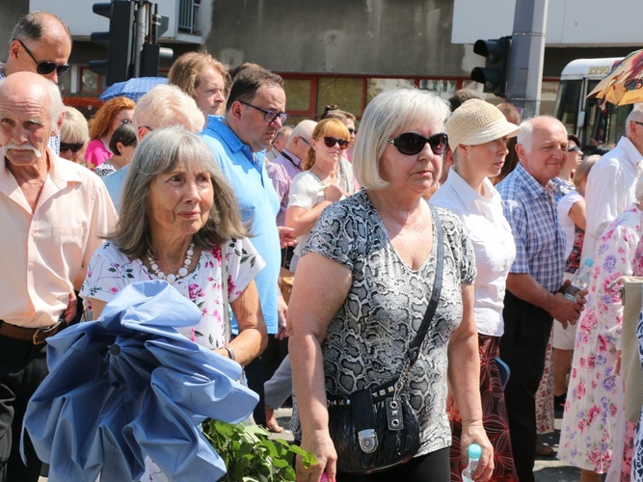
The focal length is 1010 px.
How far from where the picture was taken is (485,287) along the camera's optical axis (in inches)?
191

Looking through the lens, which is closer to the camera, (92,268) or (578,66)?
(92,268)

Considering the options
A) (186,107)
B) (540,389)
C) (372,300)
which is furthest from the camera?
(540,389)

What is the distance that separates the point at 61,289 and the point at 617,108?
14.7 m

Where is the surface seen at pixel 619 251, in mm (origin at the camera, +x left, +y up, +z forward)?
(-1702, -58, 5765)

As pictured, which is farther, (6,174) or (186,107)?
(186,107)

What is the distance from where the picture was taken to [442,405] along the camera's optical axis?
3.62 metres

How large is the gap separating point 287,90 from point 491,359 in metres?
22.2

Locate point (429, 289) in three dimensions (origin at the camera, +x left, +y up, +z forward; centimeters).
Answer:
(-37, -17, 348)

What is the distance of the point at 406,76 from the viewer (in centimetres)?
2493

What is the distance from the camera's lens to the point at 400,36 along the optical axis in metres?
24.6

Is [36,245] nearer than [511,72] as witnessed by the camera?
Yes

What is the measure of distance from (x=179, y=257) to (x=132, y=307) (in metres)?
0.74

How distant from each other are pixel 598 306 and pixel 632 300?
1.86 m

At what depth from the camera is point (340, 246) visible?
341 centimetres

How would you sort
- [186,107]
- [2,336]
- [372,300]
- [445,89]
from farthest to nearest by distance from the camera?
[445,89], [186,107], [2,336], [372,300]

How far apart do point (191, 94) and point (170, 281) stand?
9.17 ft

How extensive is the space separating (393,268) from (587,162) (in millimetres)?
6546

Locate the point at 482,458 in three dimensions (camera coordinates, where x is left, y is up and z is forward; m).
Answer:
(-0.59, -0.80, 3.72)

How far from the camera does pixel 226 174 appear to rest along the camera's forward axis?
451cm

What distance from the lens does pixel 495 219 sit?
5.00 metres

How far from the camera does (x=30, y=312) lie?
408 cm

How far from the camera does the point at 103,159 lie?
7.84 m
